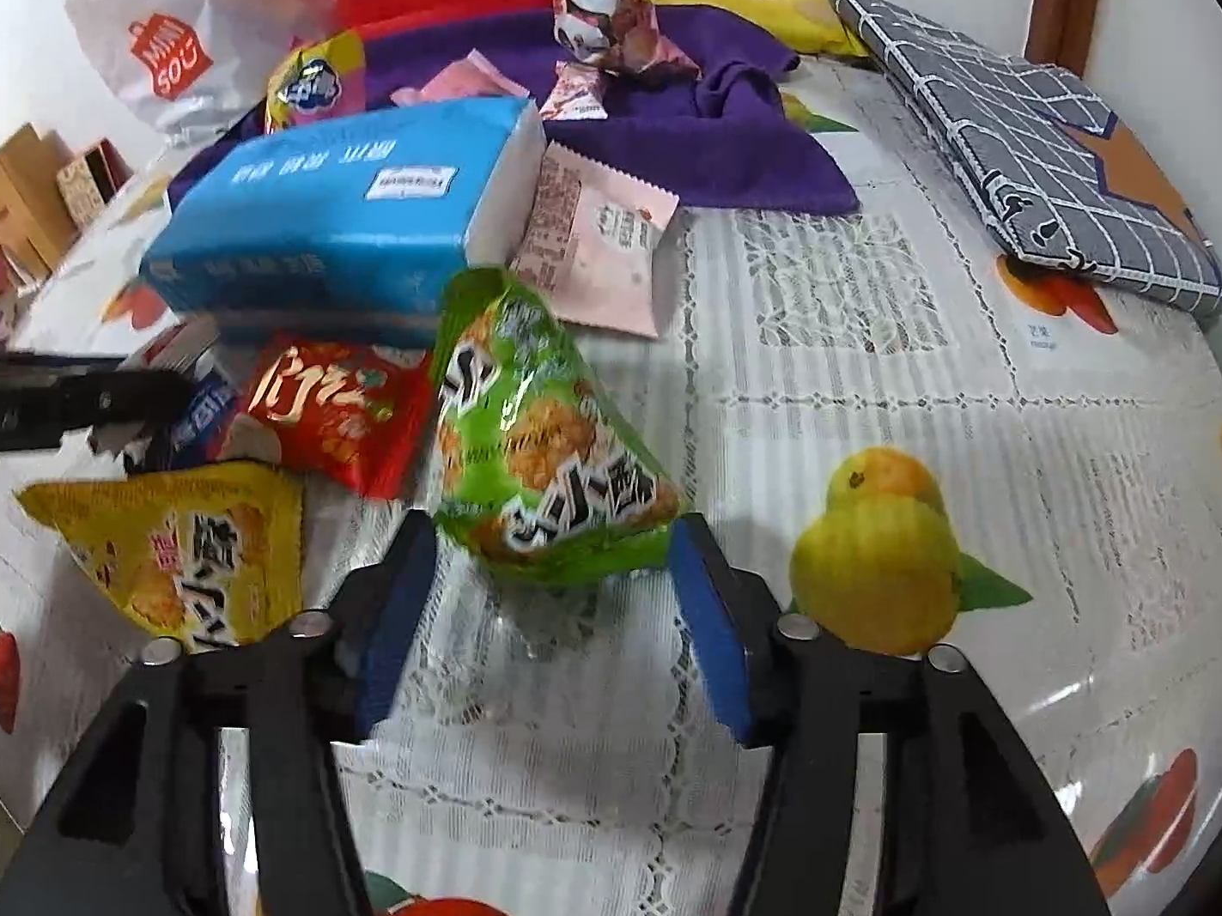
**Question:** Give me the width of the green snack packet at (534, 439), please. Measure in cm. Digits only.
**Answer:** 4.4

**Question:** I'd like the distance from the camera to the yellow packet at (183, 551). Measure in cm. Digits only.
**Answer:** 10.8

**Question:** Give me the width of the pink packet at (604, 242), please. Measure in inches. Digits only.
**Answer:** 1.7

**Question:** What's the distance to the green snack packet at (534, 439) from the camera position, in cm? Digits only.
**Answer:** 10.7

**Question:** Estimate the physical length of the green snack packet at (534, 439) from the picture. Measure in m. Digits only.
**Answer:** 0.067

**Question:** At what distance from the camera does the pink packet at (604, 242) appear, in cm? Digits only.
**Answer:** 16.7

